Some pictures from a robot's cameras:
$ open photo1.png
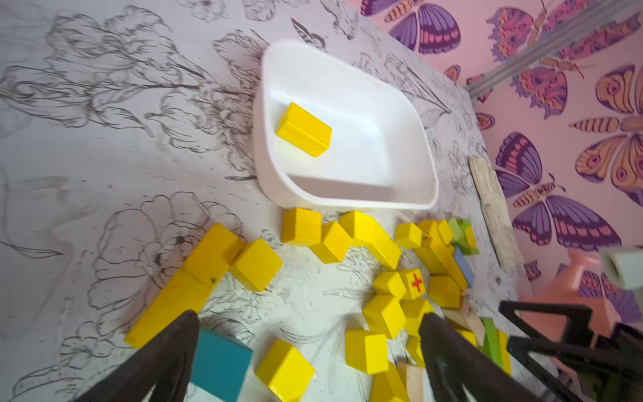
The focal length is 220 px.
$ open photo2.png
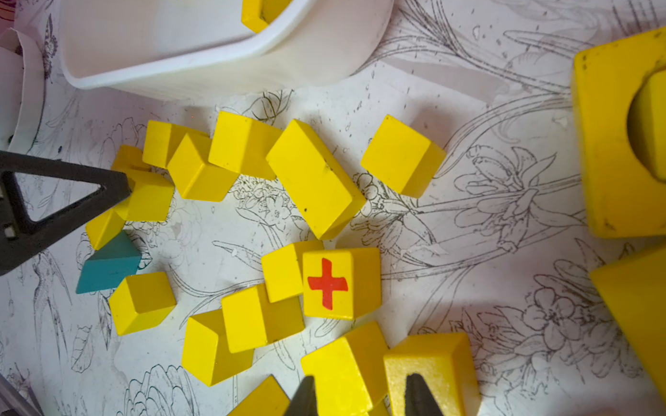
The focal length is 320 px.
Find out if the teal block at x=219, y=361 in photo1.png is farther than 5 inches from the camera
yes

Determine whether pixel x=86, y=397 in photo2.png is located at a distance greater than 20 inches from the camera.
no

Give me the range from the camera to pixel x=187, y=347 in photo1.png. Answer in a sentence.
The scene depth at pixel x=187, y=347 in photo1.png is 3.4 inches.

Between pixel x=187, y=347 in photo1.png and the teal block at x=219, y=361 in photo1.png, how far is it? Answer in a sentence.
The Euclidean distance from the teal block at x=219, y=361 in photo1.png to pixel x=187, y=347 in photo1.png measures 3.2 inches.

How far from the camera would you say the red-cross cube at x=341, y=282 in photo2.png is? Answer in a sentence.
Seen from the camera, the red-cross cube at x=341, y=282 in photo2.png lies at a depth of 5.8 inches.

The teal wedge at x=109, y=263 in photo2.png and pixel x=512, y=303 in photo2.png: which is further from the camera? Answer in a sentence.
Of the pair the teal wedge at x=109, y=263 in photo2.png and pixel x=512, y=303 in photo2.png, the one farther out is the teal wedge at x=109, y=263 in photo2.png.

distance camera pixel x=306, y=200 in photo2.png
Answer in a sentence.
The camera is separated from pixel x=306, y=200 in photo2.png by 7.0 inches.

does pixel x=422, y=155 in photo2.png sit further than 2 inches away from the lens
yes

